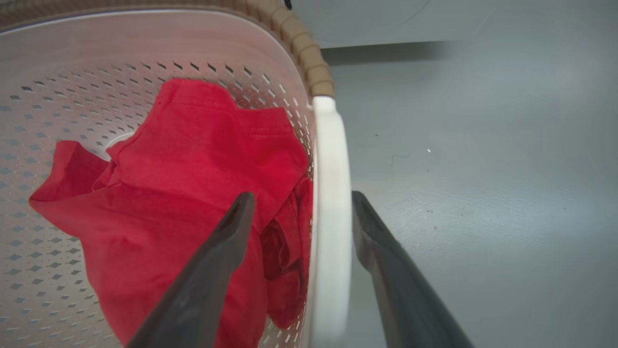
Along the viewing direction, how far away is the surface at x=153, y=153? 16.1 centimeters
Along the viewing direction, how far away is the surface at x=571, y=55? 20.3 centimeters
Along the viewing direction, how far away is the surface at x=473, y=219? 20.2 centimeters
